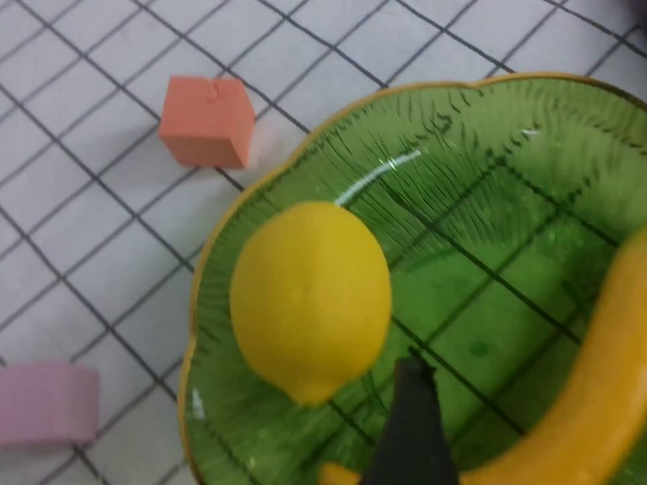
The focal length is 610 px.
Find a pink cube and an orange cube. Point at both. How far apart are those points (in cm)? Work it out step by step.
Pink cube: at (36, 404), depth ≈ 25.4 cm
Orange cube: at (207, 121), depth ≈ 29.1 cm
Gap in the image plane ≈ 14.0 cm
Depth gap = 29.1 − 25.4 = 3.7 cm
Straight-line distance = √(gap in the image plane² + depth gap²) = √(14.0² + 3.7²) = 14.5 cm
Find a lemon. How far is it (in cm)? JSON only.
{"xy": [309, 297], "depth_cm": 22.6}
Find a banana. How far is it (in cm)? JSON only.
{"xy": [627, 363], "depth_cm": 22.7}
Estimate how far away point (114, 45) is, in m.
0.359
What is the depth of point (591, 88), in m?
0.274
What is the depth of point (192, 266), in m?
0.289
